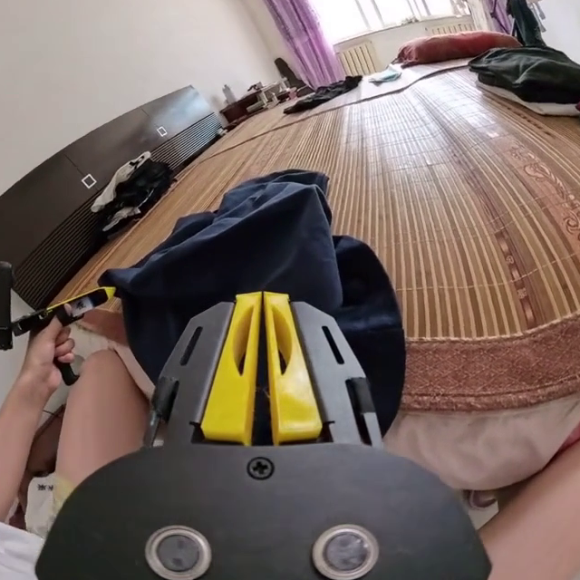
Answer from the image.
> Is pixel (207, 128) set back farther from the camera than pixel (99, 331)?
yes
> Quick one: depth of pixel (159, 221), in feet? Digits only.
3
> If I'm looking through this camera, how far away is pixel (248, 101), in feet? Digits only.
8
> I need to know: is pixel (157, 140) nearer the camera than pixel (372, 231) is?
no
> Depth estimate for pixel (193, 83), please. Answer in feet. Digits only.
7
> Distance between pixel (193, 83) and pixel (248, 101) please
Answer in feet. Digits only.
2
